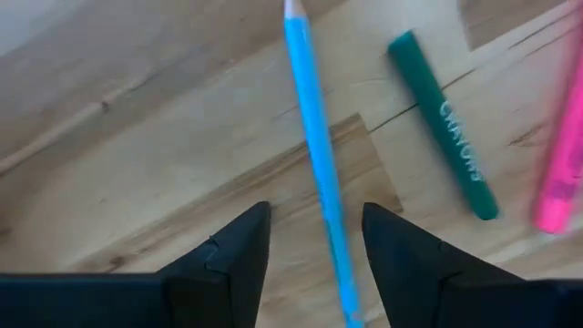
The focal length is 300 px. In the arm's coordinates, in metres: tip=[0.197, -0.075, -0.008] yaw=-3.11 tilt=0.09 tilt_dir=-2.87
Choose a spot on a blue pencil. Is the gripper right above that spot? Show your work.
Blue pencil: pixel (317, 164)
Where the gripper would land: (320, 217)
Error right in the image ≈ -0.002 m
Error up in the image ≈ 0.022 m
Image right, in the arm's axes = (cos(yaw), sin(yaw)) = (cos(-3.11), sin(-3.11)) = (-1.000, -0.032)
Image up, in the arm's axes = (-sin(yaw), cos(yaw)) = (0.032, -1.000)
Move = error right · image right + error up · image up = -0.002 · (-1.000, -0.032) + 0.022 · (0.032, -1.000) = (0.003, -0.022) m
Target = tip + move = (0.197, -0.075) + (0.003, -0.022) = (0.200, -0.097) m
Distance to move = √(0.003² + (-0.022)²) = 0.022 m
Lined up (within 0.02 m)? 0.022 ≥ 0.02, so no
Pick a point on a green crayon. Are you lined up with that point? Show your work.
Green crayon: pixel (447, 137)
Where the gripper would land: (320, 217)
Error right in the image ≈ 0.039 m
Error up in the image ≈ 0.031 m
Image right, in the arm's axes = (cos(yaw), sin(yaw)) = (cos(-3.11), sin(-3.11)) = (-1.000, -0.032)
Image up, in the arm's axes = (-sin(yaw), cos(yaw)) = (0.032, -1.000)
Move = error right · image right + error up · image up = 0.039 · (-1.000, -0.032) + 0.031 · (0.032, -1.000) = (-0.038, -0.032) m
Target = tip + move = (0.197, -0.075) + (-0.038, -0.032) = (0.159, -0.107) m
Distance to move = √((-0.038)² + (-0.032)²) = 0.050 m
Lined up (within 0.02 m)? 0.050 ≥ 0.02, so no
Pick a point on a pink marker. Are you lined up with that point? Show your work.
Pink marker: pixel (557, 182)
Where the gripper would land: (320, 217)
Error right in the image ≈ 0.081 m
Error up in the image ≈ 0.014 m
Image right, in the arm's axes = (cos(yaw), sin(yaw)) = (cos(-3.11), sin(-3.11)) = (-1.000, -0.032)
Image up, in the arm's axes = (-sin(yaw), cos(yaw)) = (0.032, -1.000)
Move = error right · image right + error up · image up = 0.081 · (-1.000, -0.032) + 0.014 · (0.032, -1.000) = (-0.081, -0.017) m
Target = tip + move = (0.197, -0.075) + (-0.081, -0.017) = (0.116, -0.092) m
Distance to move = √((-0.081)² + (-0.017)²) = 0.083 m
Lined up (within 0.02 m)? 0.083 ≥ 0.02, so no
